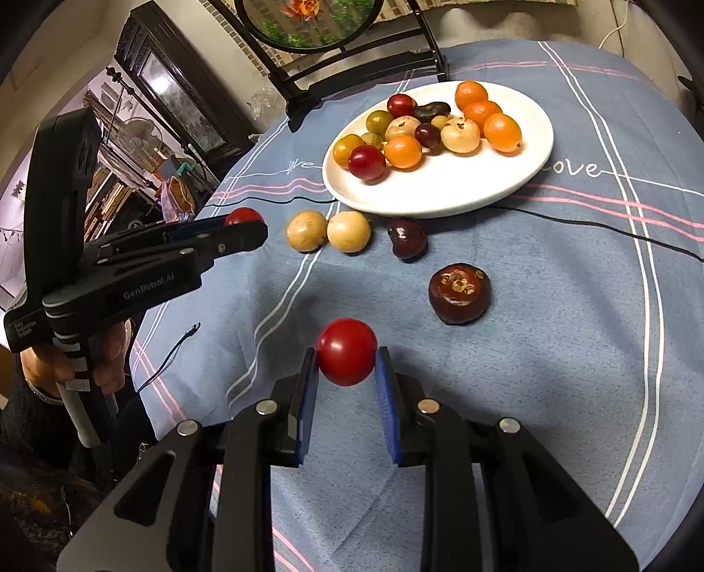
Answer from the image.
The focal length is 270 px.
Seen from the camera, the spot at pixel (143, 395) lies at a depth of 30.7 cm.
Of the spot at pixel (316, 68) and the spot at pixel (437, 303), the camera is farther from the spot at pixel (316, 68).
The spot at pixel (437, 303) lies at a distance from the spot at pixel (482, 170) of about 14.3 cm.
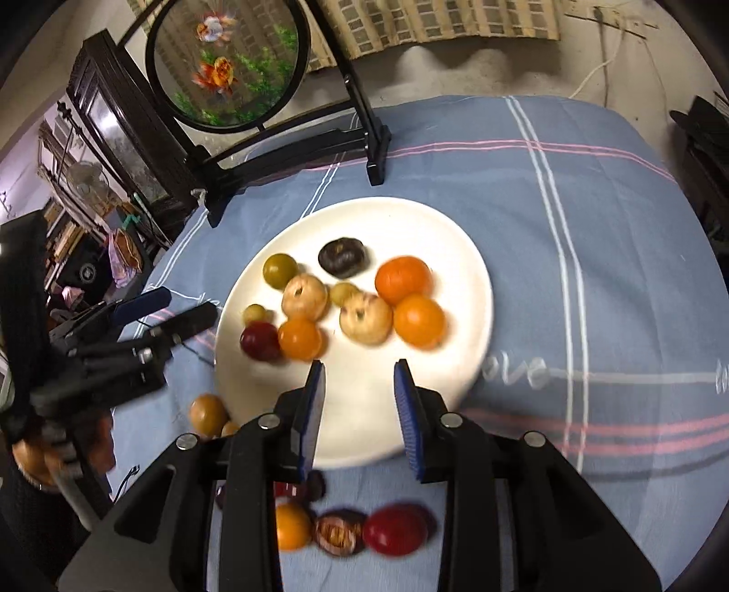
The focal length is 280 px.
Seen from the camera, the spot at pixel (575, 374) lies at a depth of 14.9 cm.
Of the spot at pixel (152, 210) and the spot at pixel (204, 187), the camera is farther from the spot at pixel (152, 210).
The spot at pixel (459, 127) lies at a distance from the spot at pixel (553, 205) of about 21.2 cm.
